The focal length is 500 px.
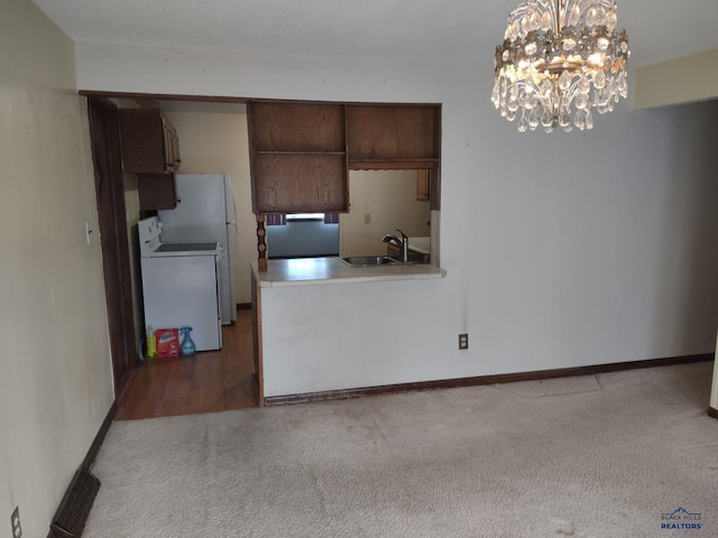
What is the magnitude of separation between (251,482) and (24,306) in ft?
4.24

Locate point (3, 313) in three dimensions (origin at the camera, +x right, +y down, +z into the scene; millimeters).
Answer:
(-1196, 149, 1680)

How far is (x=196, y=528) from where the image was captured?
6.88 feet

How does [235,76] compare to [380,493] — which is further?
[235,76]

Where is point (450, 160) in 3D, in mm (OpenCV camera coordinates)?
(616, -729, 3357)

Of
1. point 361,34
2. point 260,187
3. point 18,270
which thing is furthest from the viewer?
point 260,187

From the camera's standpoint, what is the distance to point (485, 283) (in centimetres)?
353

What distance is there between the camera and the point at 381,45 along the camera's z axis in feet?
9.33

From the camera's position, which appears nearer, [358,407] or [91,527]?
[91,527]

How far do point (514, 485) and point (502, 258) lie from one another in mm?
1619

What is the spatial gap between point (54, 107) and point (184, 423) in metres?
1.88

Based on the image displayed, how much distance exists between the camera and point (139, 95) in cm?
290

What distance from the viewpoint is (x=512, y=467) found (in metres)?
2.53

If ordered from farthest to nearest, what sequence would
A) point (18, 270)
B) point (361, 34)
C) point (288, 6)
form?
point (361, 34) → point (288, 6) → point (18, 270)

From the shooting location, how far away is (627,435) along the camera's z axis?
2.85 meters

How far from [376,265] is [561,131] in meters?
1.63

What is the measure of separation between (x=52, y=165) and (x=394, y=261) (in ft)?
7.88

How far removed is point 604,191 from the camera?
3.60 meters

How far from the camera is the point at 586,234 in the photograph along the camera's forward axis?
143 inches

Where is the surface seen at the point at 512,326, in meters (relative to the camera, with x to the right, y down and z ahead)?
(1.11, 0.42, 3.63)

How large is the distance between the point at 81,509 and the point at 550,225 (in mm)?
3223

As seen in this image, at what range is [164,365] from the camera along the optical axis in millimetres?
4078
